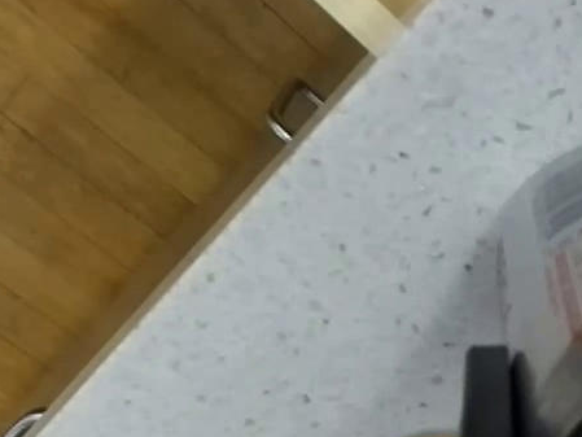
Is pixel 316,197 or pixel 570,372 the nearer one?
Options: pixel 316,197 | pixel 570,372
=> pixel 570,372
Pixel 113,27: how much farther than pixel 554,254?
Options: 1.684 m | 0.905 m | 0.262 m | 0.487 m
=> 0.905 m
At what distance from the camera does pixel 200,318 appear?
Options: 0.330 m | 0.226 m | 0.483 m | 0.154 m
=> 0.226 m
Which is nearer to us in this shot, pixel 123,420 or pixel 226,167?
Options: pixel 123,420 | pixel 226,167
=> pixel 123,420
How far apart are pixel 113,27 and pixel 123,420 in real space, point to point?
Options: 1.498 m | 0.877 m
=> 0.877 m
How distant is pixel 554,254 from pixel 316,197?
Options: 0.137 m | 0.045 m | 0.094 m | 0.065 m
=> 0.065 m
